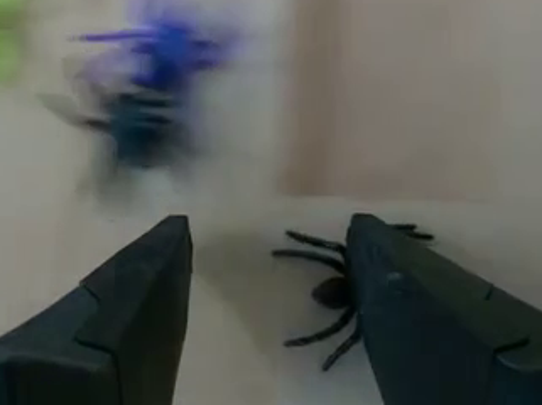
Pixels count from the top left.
sideways move needed to align with the black spider @ (333, 296)? Report lengths in m. Roughly is fine. Count left as positive. -0.01
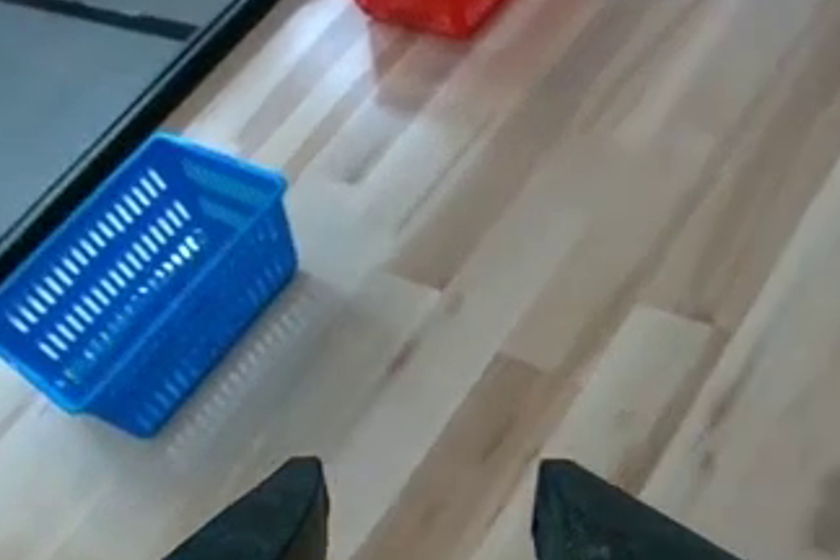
sideways move needed to align with the blue basket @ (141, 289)? Report lengths in m. Roughly is fine. Positive means left. 0.14
